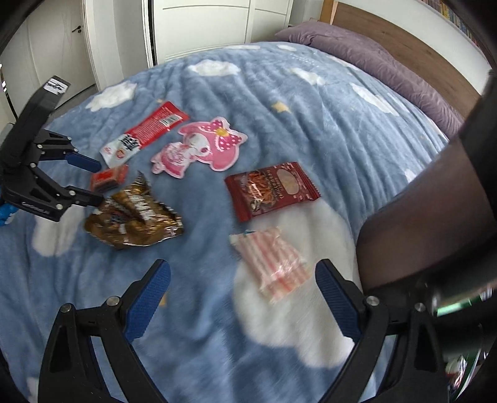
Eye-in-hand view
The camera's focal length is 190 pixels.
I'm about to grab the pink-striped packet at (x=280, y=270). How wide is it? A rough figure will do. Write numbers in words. four centimetres
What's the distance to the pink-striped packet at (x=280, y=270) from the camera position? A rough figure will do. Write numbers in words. sixteen centimetres
